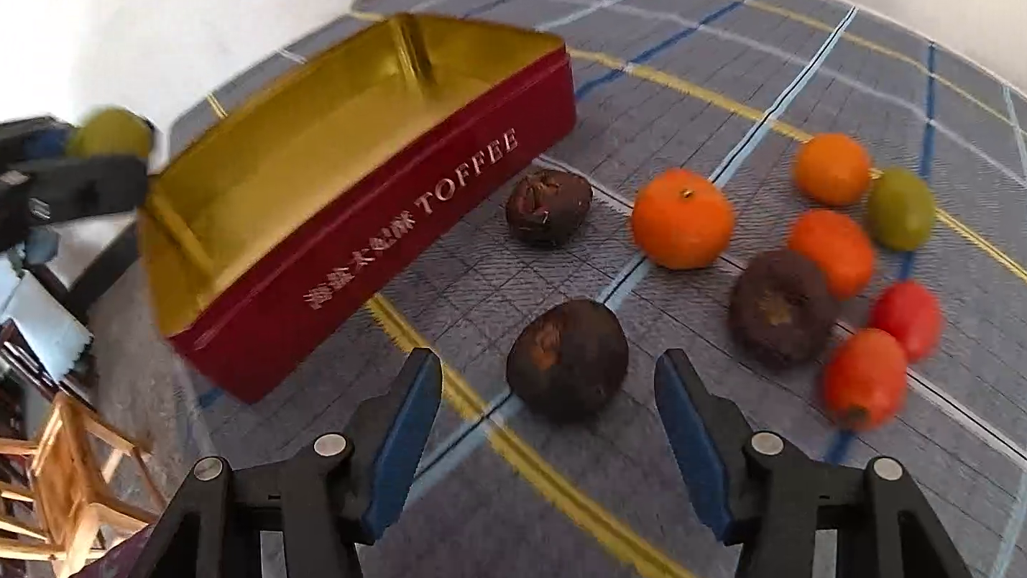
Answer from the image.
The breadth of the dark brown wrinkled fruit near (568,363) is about 37 mm.
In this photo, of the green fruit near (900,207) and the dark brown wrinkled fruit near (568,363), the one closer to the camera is the dark brown wrinkled fruit.
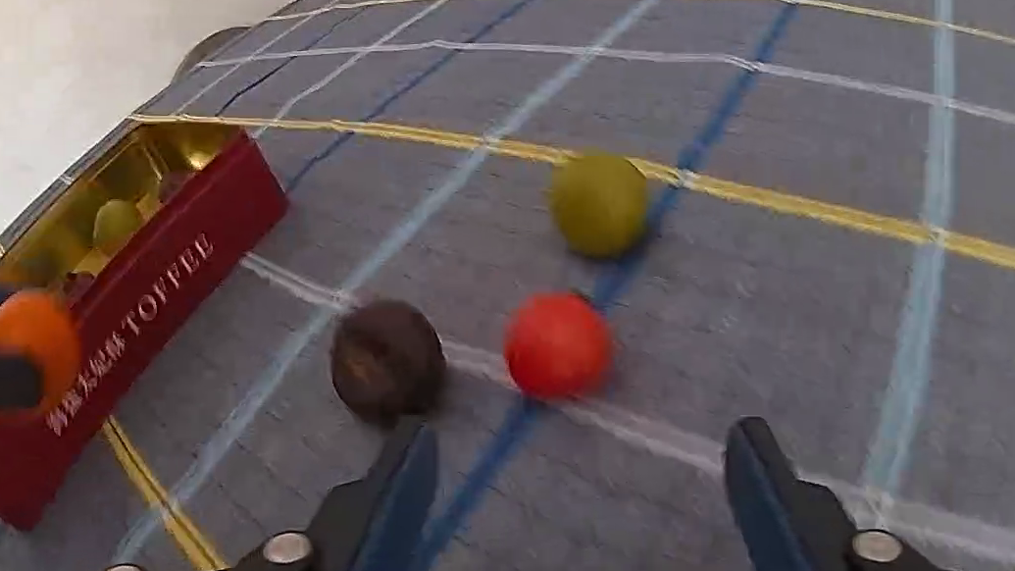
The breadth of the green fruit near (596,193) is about 34 mm.
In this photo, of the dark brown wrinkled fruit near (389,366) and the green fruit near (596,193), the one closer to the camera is the dark brown wrinkled fruit.
